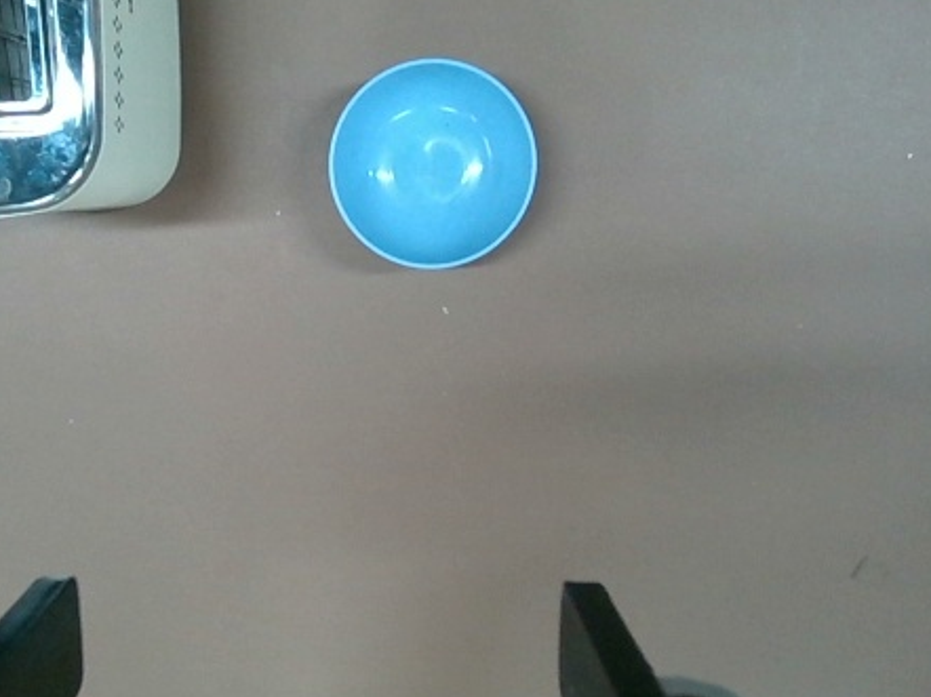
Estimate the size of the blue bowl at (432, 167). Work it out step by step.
Real size ≈ 13.7 cm
Edges: (432, 60), (432, 268)
Size in pixels = 268 - 60 = 208 px
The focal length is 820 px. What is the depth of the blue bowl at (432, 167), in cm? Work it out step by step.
Distance = focal length * real size / size in pixels = 820 * 13.7 / 208 = 54.0 cm
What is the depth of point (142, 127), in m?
0.495
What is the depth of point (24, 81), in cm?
45.5
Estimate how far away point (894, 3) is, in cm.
55.3
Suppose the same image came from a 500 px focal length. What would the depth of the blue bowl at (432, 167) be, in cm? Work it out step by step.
Distance = focal length * real size / size in pixels = 500 * 13.7 / 208 = 32.9 cm
